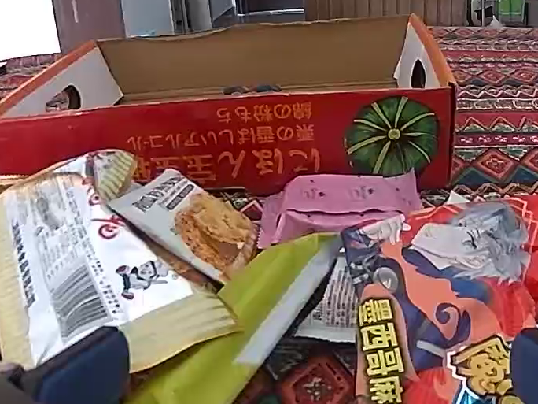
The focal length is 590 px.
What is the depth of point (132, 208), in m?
0.277
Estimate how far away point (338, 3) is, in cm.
129.4
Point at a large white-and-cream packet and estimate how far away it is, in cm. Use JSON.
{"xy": [69, 265], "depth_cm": 21.8}
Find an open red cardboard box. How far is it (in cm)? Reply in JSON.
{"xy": [226, 131], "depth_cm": 35.4}
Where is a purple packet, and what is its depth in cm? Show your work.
Position in the image: (344, 205)
Edge pixels: (261, 216), (415, 182)
Size in the image = sqrt((415 - 261)^2 + (216 - 182)^2) = 158 px
True size ≈ 9.3 cm
Depth = focal length * true size / size in the image = 590 * 9.3 / 158 = 34.7 cm
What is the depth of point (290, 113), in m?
0.347
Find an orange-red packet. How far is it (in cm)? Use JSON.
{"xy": [447, 320], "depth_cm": 20.3}
